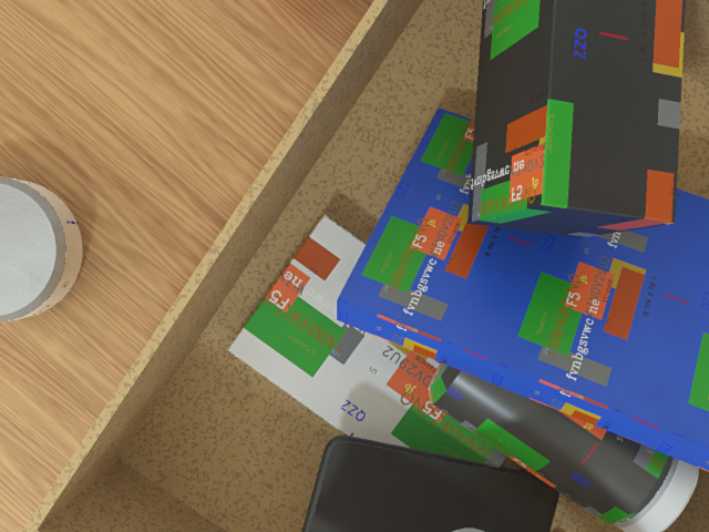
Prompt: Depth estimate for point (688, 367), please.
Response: ~355 millimetres.

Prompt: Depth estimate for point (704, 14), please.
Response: ~387 millimetres.

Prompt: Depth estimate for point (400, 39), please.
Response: ~458 millimetres.

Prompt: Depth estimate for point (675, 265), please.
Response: ~386 millimetres.

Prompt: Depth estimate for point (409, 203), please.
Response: ~402 millimetres.

